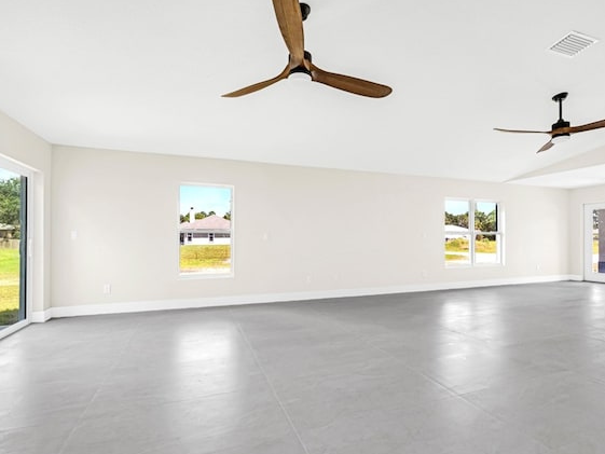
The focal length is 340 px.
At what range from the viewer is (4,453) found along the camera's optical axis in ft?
5.85

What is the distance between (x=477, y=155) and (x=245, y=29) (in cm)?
522

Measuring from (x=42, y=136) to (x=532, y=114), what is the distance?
6.96m

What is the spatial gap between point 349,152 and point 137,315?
4337 mm

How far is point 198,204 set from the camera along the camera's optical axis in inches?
229

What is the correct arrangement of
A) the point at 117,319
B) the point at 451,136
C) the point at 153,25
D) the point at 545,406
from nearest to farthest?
1. the point at 545,406
2. the point at 153,25
3. the point at 117,319
4. the point at 451,136

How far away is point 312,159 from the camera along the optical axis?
20.0 ft

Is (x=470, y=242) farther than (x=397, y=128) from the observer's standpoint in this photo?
Yes

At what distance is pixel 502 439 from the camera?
1895mm

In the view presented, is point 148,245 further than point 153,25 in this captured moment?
Yes

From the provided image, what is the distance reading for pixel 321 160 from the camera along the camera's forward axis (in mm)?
6167

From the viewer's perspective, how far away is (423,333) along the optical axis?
406 cm

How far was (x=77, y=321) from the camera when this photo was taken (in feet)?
15.1

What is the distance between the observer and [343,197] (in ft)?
22.0

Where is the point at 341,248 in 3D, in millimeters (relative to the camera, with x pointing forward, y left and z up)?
(6612, -764, -433)

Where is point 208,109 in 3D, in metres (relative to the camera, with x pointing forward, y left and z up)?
(4.27, 1.18, 1.47)

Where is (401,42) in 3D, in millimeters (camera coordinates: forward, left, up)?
(3397, -985, 1826)

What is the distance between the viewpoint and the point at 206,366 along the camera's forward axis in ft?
9.90

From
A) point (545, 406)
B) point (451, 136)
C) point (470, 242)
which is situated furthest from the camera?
point (470, 242)

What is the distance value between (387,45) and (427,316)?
11.9ft

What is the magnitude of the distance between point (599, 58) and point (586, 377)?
353 cm

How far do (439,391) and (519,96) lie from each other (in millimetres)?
4063
